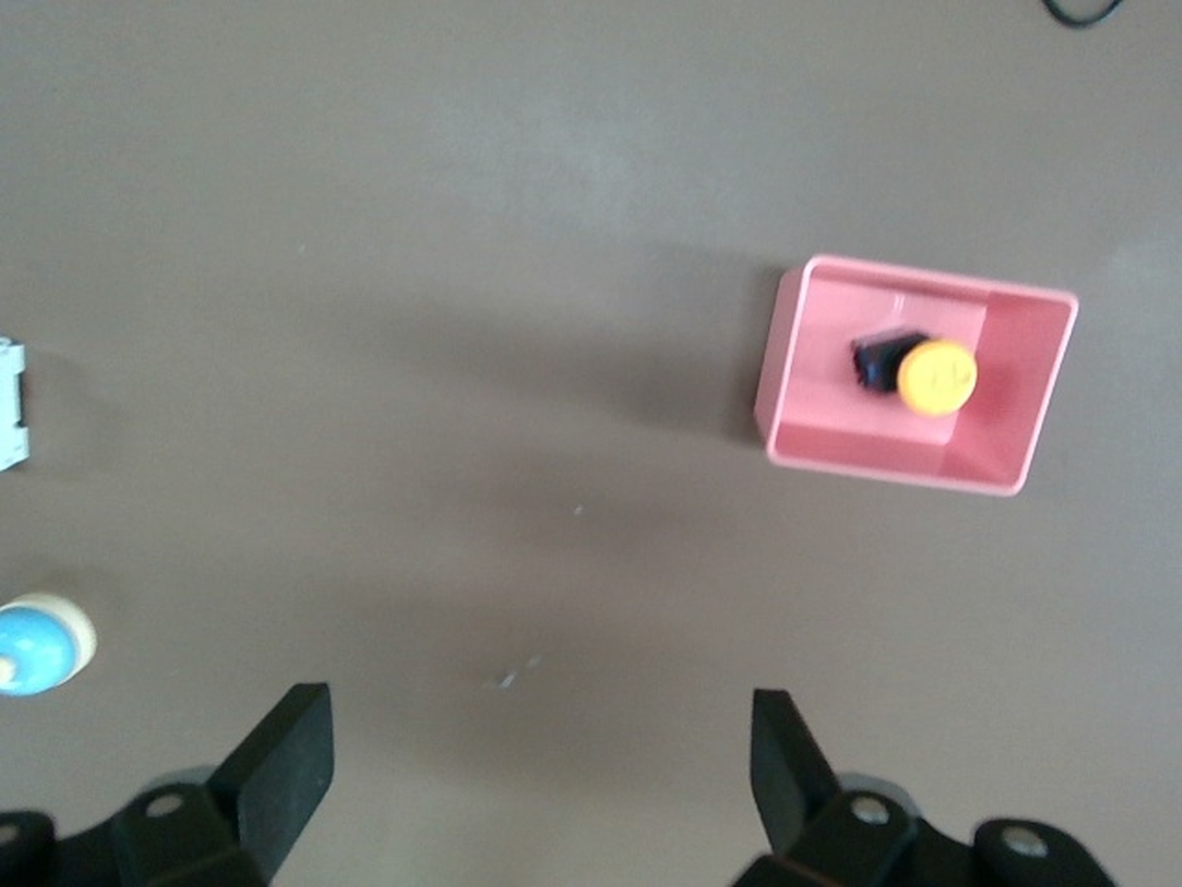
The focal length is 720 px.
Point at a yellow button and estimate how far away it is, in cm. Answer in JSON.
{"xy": [937, 370], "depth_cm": 35.7}
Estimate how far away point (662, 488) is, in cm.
45.8
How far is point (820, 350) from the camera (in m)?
0.43
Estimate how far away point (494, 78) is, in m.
0.39
